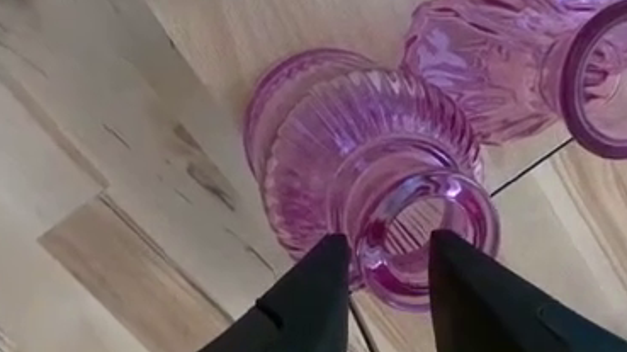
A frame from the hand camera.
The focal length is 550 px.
Query: Which of these is closer to the viewer: the spot at (175, 29) or the spot at (587, 204)?
[1] the spot at (175, 29) [2] the spot at (587, 204)
Result: [1]
Query: Give me the depth of the spot at (406, 334).
[1] 53.8 cm [2] 31.5 cm
Result: [2]
Query: Let me know the depth of the spot at (72, 308).
[1] 11.6 cm [2] 27.8 cm [3] 7.5 cm [4] 18.0 cm
Result: [2]
Query: Does the gap between the lens and the spot at (211, 213) exceed 10 cm?
[1] No [2] Yes
Result: [2]
Query: Estimate, in the real 3D scene, the distance from the spot at (118, 318) to the spot at (214, 334).
[1] 2.6 cm [2] 4.9 cm [3] 1.4 cm
Result: [2]
Query: Need depth of the spot at (118, 318) from the camera.
[1] 19.1 cm [2] 28.3 cm
Result: [2]
Query: Camera distance of the spot at (214, 334)?
[1] 41.7 cm [2] 29.4 cm [3] 59.1 cm [4] 83.7 cm
Result: [2]
Query: Kindly provide the distance between the spot at (406, 334) and the spot at (175, 29).
[1] 20.8 cm [2] 53.6 cm [3] 33.4 cm [4] 13.0 cm
Result: [1]
